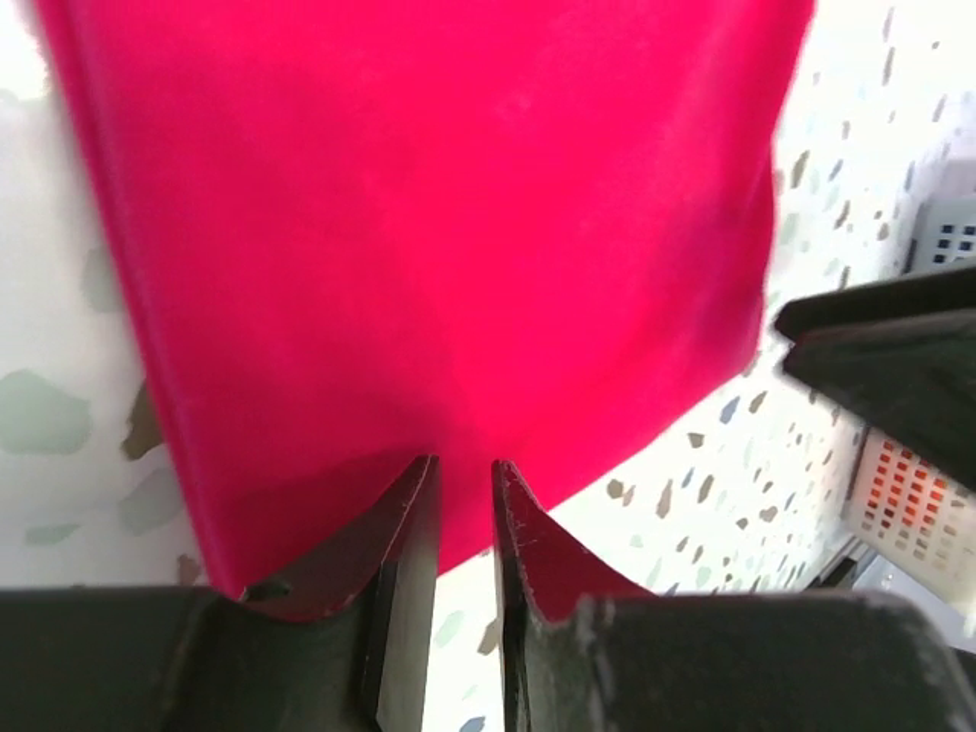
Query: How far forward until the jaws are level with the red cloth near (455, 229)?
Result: 4.5 cm
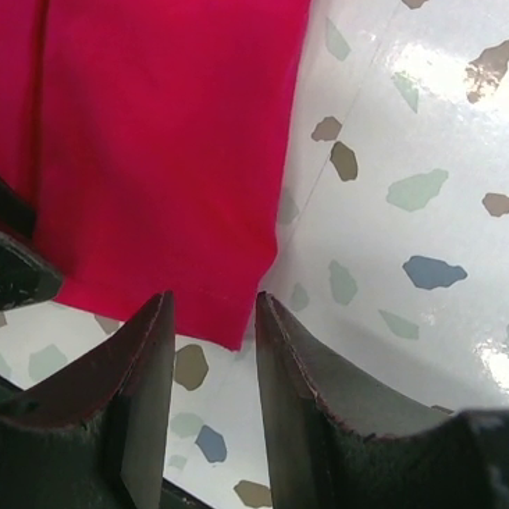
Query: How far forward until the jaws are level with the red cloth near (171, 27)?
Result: 10.3 cm
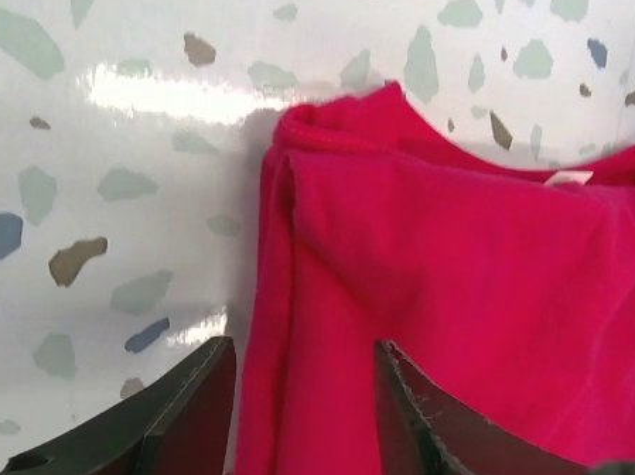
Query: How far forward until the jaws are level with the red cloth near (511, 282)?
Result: 4.3 cm
